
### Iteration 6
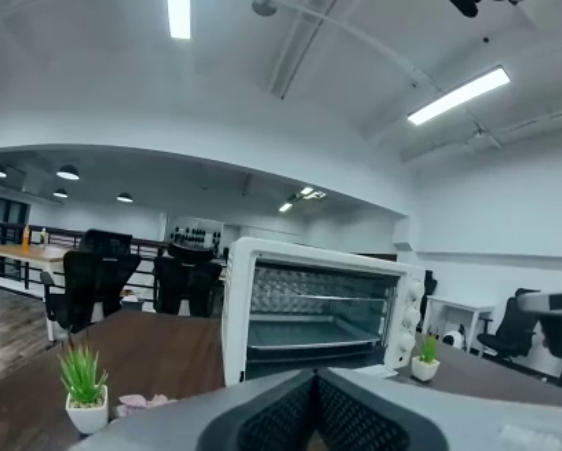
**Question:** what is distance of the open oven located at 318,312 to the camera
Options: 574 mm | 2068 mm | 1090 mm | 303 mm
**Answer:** 574 mm

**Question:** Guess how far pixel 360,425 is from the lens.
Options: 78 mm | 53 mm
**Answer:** 53 mm

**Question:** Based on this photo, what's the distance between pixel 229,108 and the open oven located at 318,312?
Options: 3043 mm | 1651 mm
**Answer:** 3043 mm

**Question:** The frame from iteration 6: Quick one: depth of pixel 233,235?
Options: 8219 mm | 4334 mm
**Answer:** 4334 mm


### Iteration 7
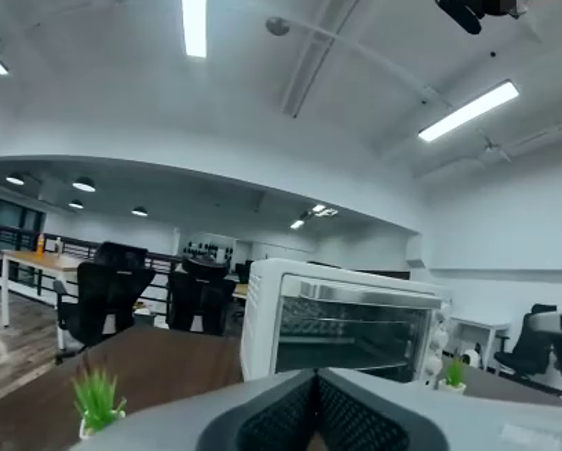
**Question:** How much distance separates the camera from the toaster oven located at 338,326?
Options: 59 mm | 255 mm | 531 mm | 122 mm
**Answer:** 531 mm

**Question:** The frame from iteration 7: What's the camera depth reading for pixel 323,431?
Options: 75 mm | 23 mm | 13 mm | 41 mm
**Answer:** 75 mm

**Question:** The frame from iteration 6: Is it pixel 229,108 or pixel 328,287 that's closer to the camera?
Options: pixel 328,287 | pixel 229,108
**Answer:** pixel 328,287

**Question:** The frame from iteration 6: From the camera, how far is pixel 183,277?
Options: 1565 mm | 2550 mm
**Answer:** 1565 mm

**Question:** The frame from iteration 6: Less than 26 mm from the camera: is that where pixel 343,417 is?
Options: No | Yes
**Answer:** No

